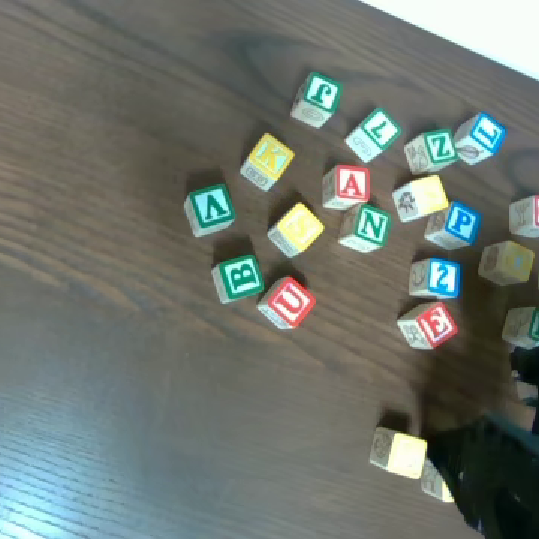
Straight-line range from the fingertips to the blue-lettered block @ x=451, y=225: 39 centimetres.
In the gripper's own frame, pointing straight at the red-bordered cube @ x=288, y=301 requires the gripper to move down.
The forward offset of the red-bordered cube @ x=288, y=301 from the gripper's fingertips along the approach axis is 26 centimetres.
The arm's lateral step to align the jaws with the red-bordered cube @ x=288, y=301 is 5 centimetres right.
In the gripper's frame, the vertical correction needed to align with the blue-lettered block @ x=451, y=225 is 8 centimetres down.
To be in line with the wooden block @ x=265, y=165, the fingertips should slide 3 centimetres right.
